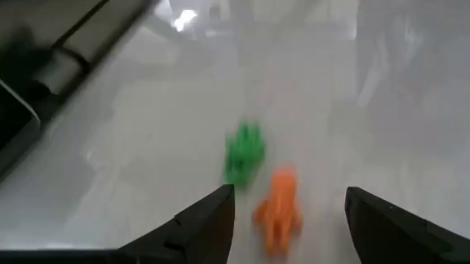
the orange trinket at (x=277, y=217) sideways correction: 5 millimetres left
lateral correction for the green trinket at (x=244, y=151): left
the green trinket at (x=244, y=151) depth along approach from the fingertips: 36 millimetres
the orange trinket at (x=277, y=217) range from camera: 119 millimetres
